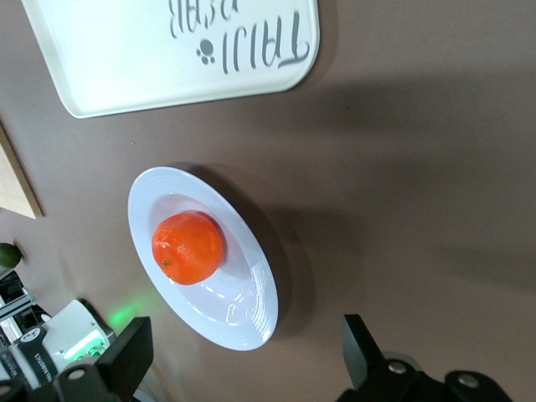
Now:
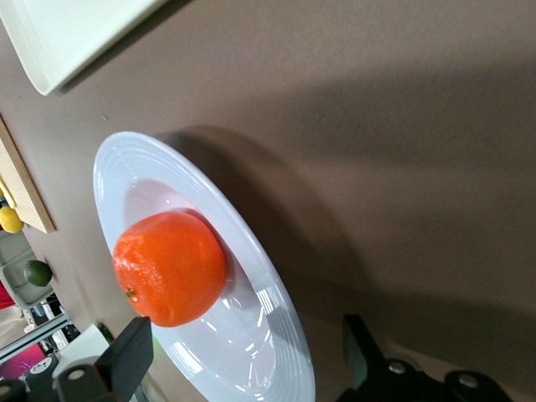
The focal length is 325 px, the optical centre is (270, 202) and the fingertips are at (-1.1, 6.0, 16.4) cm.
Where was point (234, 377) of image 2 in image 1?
[223, 317]
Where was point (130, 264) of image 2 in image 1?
[169, 245]
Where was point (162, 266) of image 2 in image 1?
[190, 247]
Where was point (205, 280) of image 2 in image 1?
[214, 255]
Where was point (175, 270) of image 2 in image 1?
[196, 249]
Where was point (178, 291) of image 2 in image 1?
[198, 262]
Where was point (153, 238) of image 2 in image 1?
[183, 230]
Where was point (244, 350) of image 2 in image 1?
[232, 300]
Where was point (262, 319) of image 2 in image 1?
[247, 278]
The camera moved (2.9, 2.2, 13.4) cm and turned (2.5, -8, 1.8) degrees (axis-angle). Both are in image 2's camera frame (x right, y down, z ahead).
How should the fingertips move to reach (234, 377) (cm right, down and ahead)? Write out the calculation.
Same point in image 1: (223, 317)
Lens distortion: small
Corrected for the turn = (223, 317) rotated by (-2.5, 8, -1.8) degrees = (272, 333)
Shift in y = 333 - 377 = -44 px
Pixels from centre = 333 - 202 = 131 px
Depth = (focal length × move down - pixels from centre × move ahead) / shift = (325 × 2.2 - 131 × 13.4) / (-44) = (715 - 1755.4) / (-44) = -1040.4 / (-44) = 23.6 cm
Right of the camera = (x - centre x) × depth / focal length = (234 - 270) × 23.6 / 325 = -2.6 cm
Down from the camera = (y - centre y) × depth / focal length = (377 - 202) × 23.6 / 325 = 12.7 cm
From the fingertips = (right, down, depth) - fingertips = (-2.6, 12.7, 23.6) - (-1.1, 6.0, 16.4) = (-1.5, 6.7, 7.2) cm
If I closed now, would that point be between the fingertips? no
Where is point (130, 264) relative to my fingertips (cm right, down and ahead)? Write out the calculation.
Same point in image 1: (169, 245)
Lens distortion: small
Corrected for the turn = (169, 245) rotated by (-2.5, 8, -1.8) degrees = (218, 260)
Shift in x = 218 - 130 = 88 px
Pixels from centre = 218 - 270 = -52 px
Depth = (focal length × move right - pixels from centre × move ahead) / shift = (325 × 2.9 - (-52) × 13.4) / 88 = (942.5 - (-696.8)) / 88 = 1639.3 / 88 = 18.6 cm
Right of the camera = (x - centre x) × depth / focal length = (130 - 270) × 18.6 / 325 = -8.0 cm
Down from the camera = (y - centre y) × depth / focal length = (264 - 202) × 18.6 / 325 = 3.5 cm
From the fingertips = (right, down, depth) - fingertips = (-8.0, 3.5, 18.6) - (-1.1, 6.0, 16.4) = (-6.9, -2.5, 2.2) cm
If I closed now, would that point be between the fingertips? no
